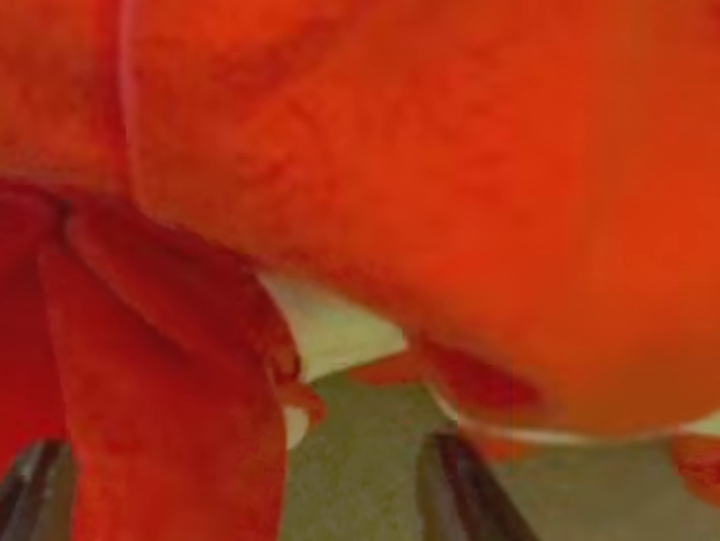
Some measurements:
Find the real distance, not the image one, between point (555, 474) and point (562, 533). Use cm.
1.3 cm.
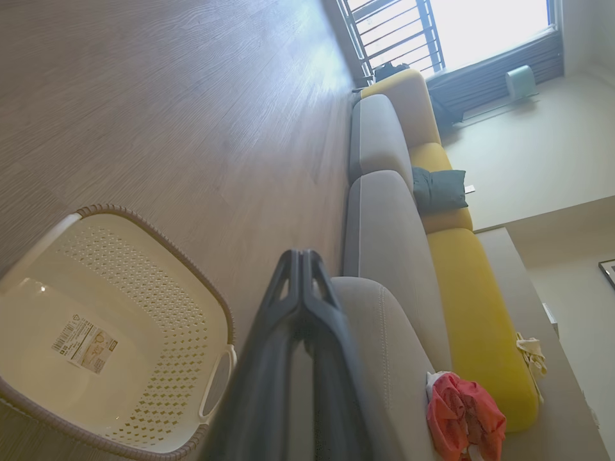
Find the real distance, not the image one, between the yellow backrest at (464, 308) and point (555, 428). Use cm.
60.5 cm.
